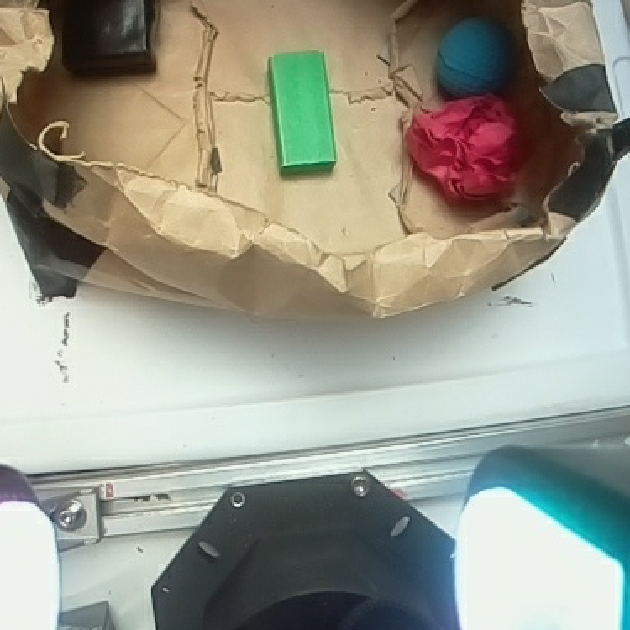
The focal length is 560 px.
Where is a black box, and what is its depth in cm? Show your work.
Position in the image: (110, 26)
Edges: (63, 28), (155, 28)
Span in pixels = 155 - 63 = 92 px
Real span: about 5.0 cm
Depth = focal length * real span / span in pixels = 560 * 5.0 / 92 = 30.4 cm
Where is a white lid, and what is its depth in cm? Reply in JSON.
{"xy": [283, 382], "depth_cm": 28.4}
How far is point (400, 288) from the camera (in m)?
0.187
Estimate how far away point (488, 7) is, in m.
0.278
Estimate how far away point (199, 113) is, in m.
0.296
